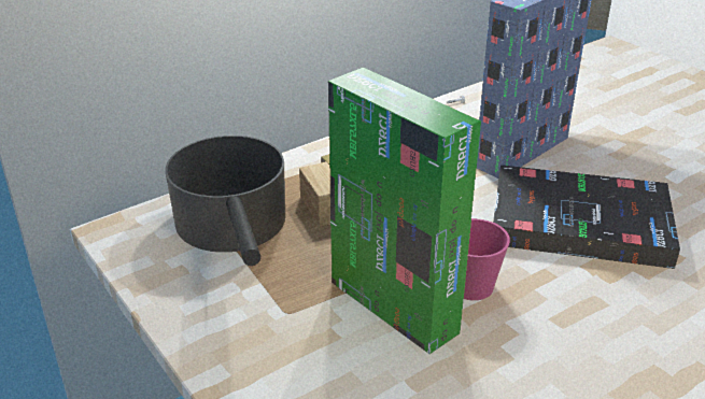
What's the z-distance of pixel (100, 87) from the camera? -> 1.48 meters.
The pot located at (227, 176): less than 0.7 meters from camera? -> No.
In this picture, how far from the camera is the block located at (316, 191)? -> 1.15 meters.
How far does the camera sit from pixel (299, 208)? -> 1.22 meters.
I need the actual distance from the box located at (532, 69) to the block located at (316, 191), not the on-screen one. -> 0.37 meters.
